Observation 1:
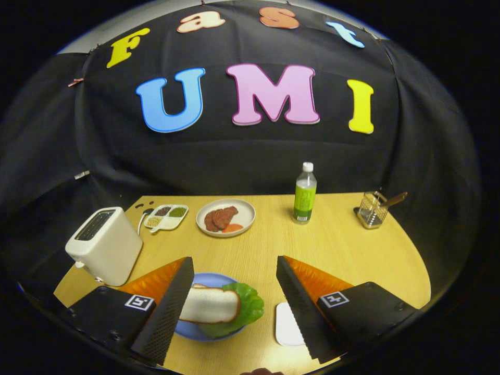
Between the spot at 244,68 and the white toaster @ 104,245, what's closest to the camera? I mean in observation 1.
white toaster @ 104,245
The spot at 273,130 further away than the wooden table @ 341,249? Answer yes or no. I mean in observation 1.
yes
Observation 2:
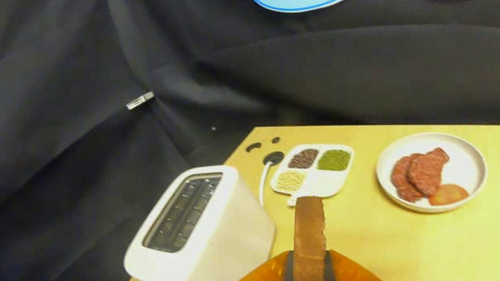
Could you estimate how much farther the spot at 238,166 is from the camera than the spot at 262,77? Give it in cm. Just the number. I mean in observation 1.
19.4
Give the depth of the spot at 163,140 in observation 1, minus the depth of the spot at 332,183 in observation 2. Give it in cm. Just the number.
19.4
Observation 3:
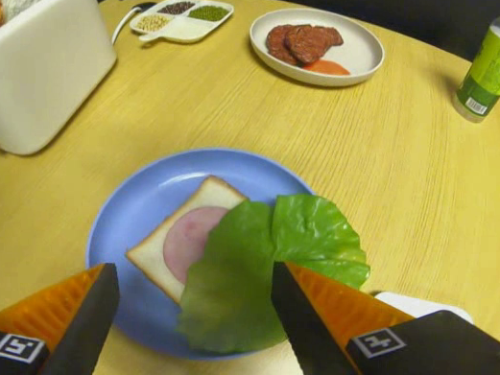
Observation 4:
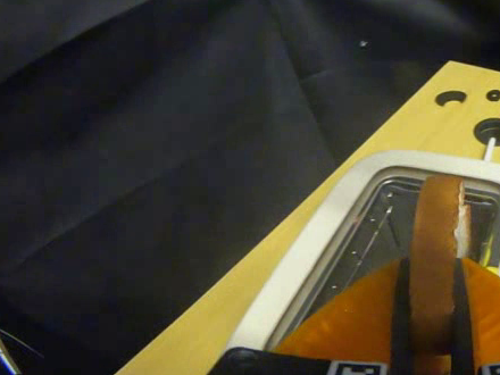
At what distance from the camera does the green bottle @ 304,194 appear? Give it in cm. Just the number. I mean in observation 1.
45.3
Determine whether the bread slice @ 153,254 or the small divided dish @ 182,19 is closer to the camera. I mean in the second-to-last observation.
bread slice
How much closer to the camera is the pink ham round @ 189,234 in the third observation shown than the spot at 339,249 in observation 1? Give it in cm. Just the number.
14.8
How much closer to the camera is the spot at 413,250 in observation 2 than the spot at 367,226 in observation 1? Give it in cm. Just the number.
15.0
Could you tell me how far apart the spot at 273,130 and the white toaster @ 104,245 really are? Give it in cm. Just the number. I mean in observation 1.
67.3
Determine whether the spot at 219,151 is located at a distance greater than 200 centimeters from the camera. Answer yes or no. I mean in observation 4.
no
